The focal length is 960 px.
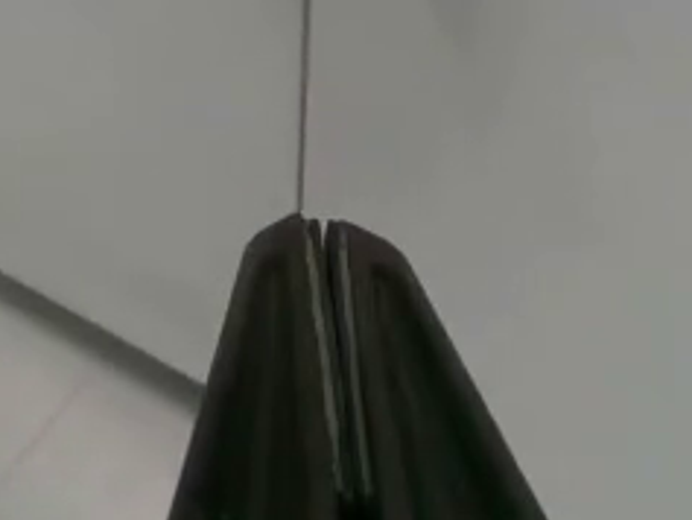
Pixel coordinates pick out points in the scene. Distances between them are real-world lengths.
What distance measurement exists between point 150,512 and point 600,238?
506 mm

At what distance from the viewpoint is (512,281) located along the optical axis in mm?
463

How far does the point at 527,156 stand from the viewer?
40.7 cm

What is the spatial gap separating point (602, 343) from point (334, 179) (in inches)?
5.90

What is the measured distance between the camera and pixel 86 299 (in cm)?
70.8

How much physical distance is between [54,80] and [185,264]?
139mm

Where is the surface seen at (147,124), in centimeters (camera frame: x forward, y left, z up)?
(51.7, 11.0, 7.5)

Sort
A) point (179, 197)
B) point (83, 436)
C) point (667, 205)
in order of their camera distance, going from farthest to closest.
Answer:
point (83, 436) > point (179, 197) > point (667, 205)

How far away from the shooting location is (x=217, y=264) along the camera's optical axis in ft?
1.909

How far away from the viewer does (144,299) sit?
2.155ft

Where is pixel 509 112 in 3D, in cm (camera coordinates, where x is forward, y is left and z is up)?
(39.6, -6.5, 6.0)

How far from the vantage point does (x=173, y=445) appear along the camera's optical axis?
32.35 inches

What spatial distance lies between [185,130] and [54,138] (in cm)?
12.0

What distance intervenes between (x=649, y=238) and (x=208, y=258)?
27.4cm

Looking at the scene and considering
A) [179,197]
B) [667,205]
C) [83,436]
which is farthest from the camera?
[83,436]

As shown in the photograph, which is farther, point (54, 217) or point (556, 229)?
point (54, 217)

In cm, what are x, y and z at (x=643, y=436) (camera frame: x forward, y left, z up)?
(48.8, -14.6, -8.8)

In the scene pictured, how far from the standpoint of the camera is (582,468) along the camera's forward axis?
1.754 ft

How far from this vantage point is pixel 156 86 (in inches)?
19.23

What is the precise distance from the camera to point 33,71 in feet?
1.758

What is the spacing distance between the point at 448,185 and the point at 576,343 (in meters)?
0.100

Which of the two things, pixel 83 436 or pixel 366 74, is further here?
pixel 83 436
